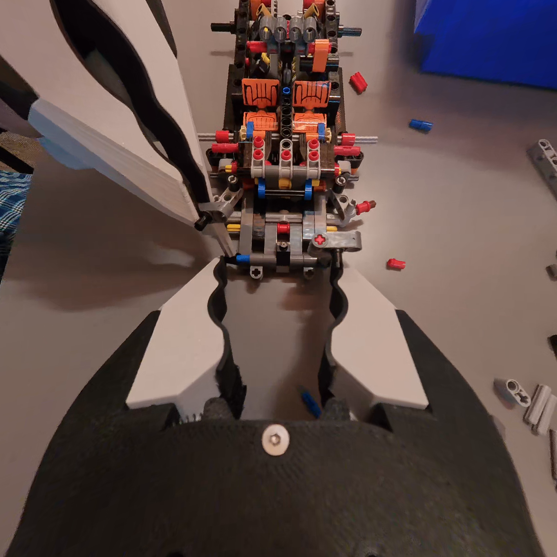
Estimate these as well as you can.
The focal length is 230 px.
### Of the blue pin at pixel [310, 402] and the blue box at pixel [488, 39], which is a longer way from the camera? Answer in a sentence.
Of the pair the blue pin at pixel [310, 402] and the blue box at pixel [488, 39], the one farther out is the blue box.

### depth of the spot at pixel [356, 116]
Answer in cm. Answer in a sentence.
The spot at pixel [356, 116] appears at a camera distance of 18.4 cm.

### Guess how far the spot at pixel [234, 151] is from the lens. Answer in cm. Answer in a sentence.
The camera sees the spot at pixel [234, 151] at a depth of 14.7 cm.

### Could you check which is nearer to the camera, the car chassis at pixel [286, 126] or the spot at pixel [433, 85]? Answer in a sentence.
Measured from the camera, the closer of the car chassis at pixel [286, 126] and the spot at pixel [433, 85] is the car chassis at pixel [286, 126].

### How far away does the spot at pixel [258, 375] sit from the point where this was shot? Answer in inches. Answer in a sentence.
The distance from the camera to the spot at pixel [258, 375] is 5.5 in.

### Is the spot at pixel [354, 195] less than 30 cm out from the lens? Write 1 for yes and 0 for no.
1

